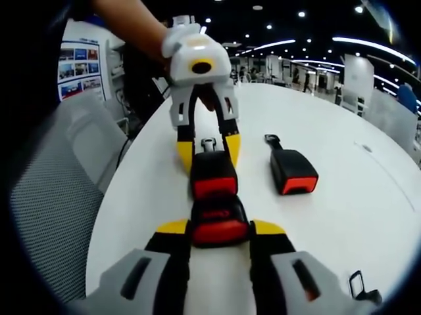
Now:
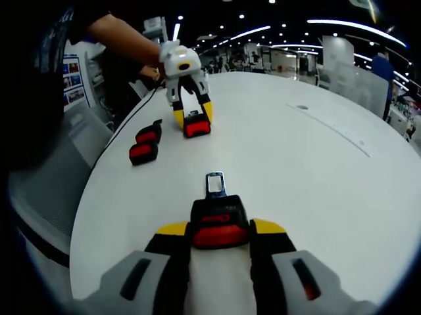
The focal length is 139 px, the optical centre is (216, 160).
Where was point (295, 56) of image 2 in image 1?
[315, 73]
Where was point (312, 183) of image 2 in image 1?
out of view
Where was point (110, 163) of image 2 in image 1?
[135, 212]
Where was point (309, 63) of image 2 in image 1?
[328, 81]
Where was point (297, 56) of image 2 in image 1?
[316, 72]
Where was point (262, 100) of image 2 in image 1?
[328, 131]
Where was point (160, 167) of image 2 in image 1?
hidden
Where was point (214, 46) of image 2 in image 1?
[237, 54]
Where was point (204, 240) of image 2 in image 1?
moved
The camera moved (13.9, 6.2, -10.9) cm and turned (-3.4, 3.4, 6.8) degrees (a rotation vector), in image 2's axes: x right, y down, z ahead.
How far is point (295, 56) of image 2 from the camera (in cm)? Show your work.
Same point in image 1: (315, 73)
Lens distortion: too large to triangulate
Depth by eye ≈ 380.1 cm
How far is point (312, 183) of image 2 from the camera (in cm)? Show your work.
Same point in image 1: out of view, so can't triangulate
Depth by eye ≈ 15.0 cm
